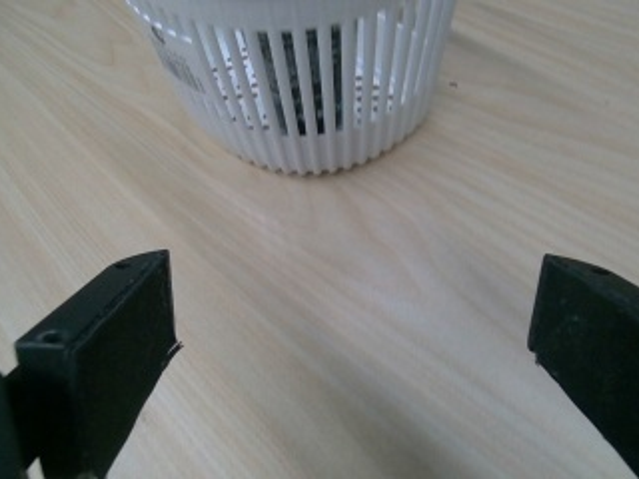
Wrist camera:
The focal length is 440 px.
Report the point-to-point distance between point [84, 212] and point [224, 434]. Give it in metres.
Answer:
The segment joining point [84, 212] and point [224, 434] has a length of 0.130 metres.
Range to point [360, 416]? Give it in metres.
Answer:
The range from the camera to point [360, 416] is 0.157 metres.
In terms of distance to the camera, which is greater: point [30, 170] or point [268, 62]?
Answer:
Between point [30, 170] and point [268, 62], the more distant from the lens is point [30, 170].
